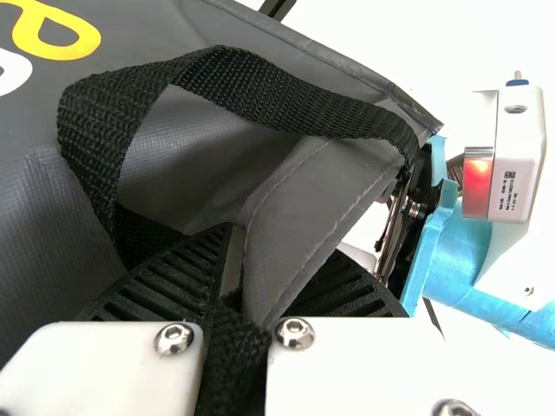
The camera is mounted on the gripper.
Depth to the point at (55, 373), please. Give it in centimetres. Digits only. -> 6.2
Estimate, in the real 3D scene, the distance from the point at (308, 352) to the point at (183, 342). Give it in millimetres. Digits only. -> 25
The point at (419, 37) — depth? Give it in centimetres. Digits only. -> 56.0
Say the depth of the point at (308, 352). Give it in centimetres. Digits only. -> 6.6
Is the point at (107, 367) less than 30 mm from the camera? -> no
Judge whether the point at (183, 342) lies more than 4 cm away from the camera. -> yes
